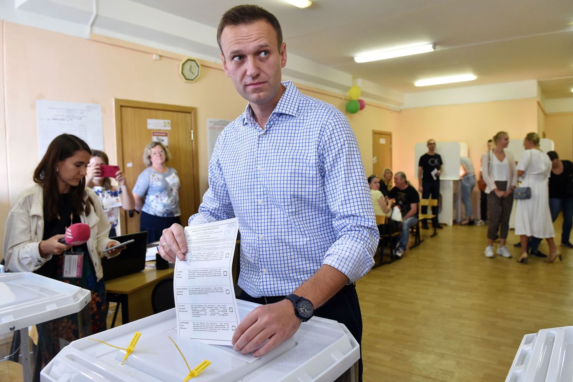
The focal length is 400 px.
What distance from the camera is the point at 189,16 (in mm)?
4605

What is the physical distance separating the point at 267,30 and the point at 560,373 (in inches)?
39.7

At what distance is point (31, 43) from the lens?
11.5 feet

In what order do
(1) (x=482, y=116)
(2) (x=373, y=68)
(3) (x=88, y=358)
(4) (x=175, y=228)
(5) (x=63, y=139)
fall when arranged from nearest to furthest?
(3) (x=88, y=358), (4) (x=175, y=228), (5) (x=63, y=139), (2) (x=373, y=68), (1) (x=482, y=116)

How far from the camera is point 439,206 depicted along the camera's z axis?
8.90 m

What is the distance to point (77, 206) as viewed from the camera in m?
2.26

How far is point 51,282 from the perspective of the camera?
1540mm

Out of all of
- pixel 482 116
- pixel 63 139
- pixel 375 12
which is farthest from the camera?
pixel 482 116

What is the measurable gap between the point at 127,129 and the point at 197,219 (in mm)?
3359

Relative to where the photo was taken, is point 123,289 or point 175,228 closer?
point 175,228

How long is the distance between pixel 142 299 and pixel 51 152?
1.08 metres

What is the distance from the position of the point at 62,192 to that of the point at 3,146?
162 cm

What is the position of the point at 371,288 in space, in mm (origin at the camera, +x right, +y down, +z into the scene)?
(981, 1124, 4602)

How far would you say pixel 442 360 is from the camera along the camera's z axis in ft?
9.53

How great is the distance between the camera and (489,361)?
2871 millimetres

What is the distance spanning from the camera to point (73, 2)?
11.7 ft

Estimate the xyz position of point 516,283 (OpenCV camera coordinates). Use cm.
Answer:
(266, 107, 461)

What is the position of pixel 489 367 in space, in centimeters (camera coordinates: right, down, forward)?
(142, 123, 278)

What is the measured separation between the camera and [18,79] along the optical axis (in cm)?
342

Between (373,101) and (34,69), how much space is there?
743cm

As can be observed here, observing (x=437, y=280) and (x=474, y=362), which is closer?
(x=474, y=362)

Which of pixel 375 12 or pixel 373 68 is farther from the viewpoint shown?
pixel 373 68

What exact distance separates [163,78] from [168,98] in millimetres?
233
